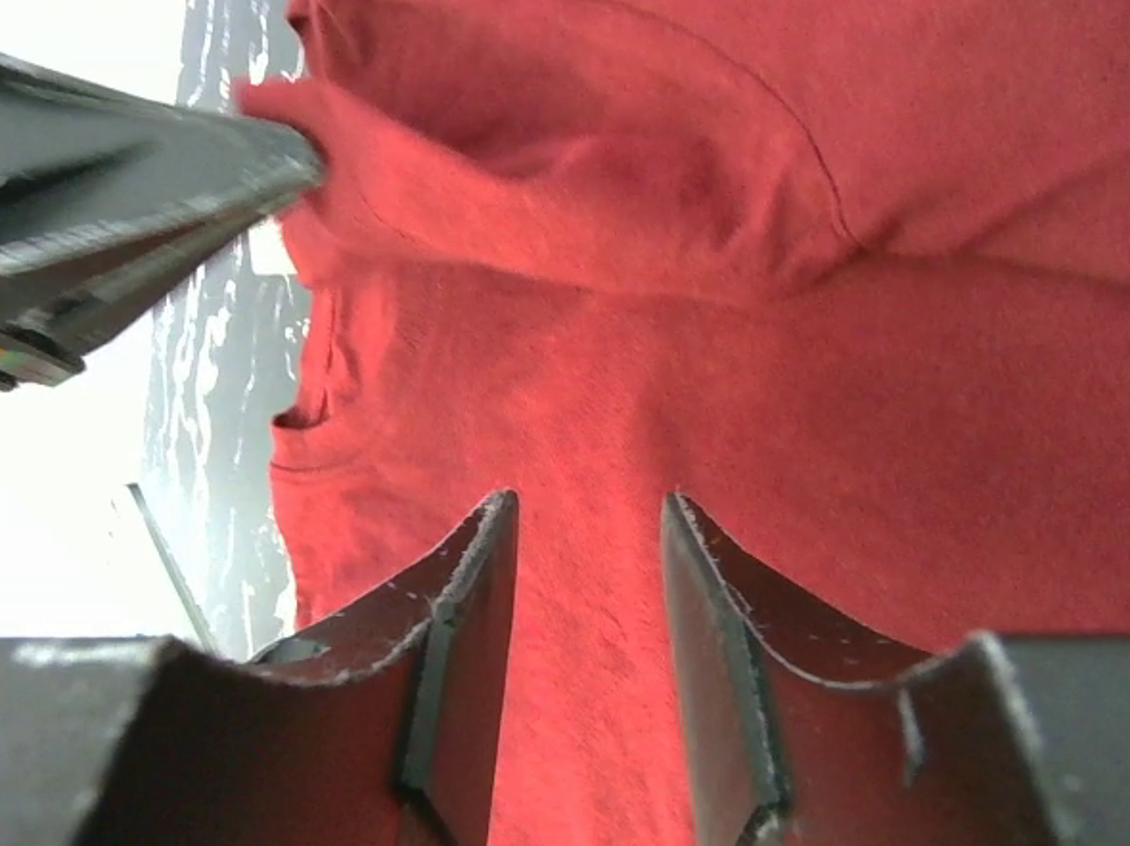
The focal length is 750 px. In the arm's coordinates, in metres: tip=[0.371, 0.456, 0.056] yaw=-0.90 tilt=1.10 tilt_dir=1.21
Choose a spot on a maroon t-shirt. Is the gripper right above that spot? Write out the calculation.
Maroon t-shirt: at (807, 238)
Spot straight below the gripper: (700, 496)
Gap right in the image ~ 0.034 m
Gap up in the image ~ 0.052 m
Image right, in the arm's axes = (cos(yaw), sin(yaw)) = (cos(-0.90), sin(-0.90)) = (0.622, -0.783)
Image up, in the arm's axes = (-sin(yaw), cos(yaw)) = (0.783, 0.622)
Move = gap right * image right + gap up * image up = 0.034 * (0.622, -0.783) + 0.052 * (0.783, 0.622) = (0.062, 0.006) m
Goal = tip + move = (0.371, 0.456) + (0.062, 0.006) = (0.433, 0.462) m
Distance to move = sqrt(0.062**2 + 0.006**2) = 0.062 m
Lined up (within 0.02 m)? 0.062 >= 0.02, so no
